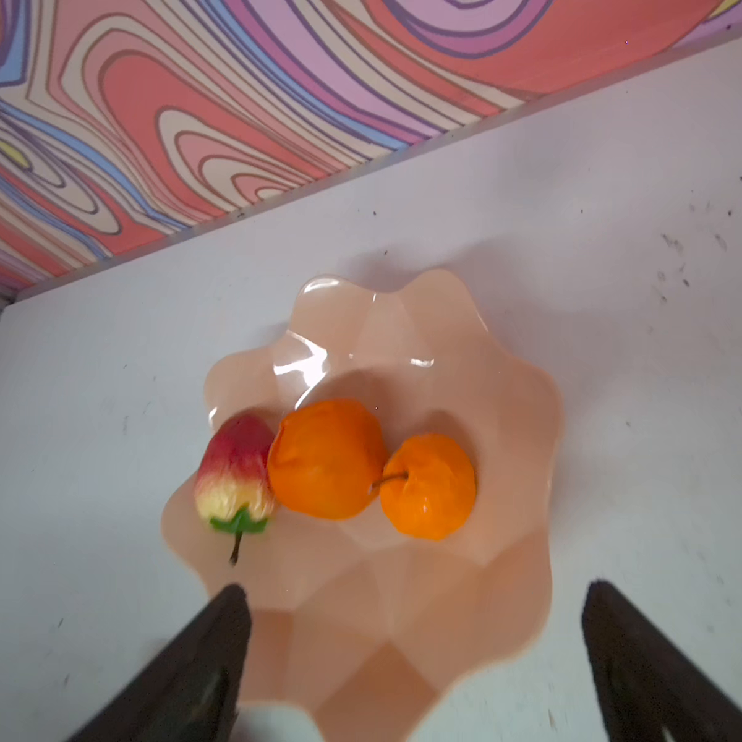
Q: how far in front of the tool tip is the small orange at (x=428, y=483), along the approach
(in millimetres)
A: 119 mm
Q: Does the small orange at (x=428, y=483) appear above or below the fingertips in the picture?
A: above
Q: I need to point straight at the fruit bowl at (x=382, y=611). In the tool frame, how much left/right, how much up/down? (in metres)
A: left: 0.015 m / down: 0.146 m
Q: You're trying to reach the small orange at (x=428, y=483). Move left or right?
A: right
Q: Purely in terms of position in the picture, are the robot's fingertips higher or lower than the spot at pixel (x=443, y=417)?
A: lower
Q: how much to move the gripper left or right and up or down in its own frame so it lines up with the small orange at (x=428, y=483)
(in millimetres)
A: right: 12 mm / down: 71 mm
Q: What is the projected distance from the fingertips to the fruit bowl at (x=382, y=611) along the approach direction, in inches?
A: 3.9 in
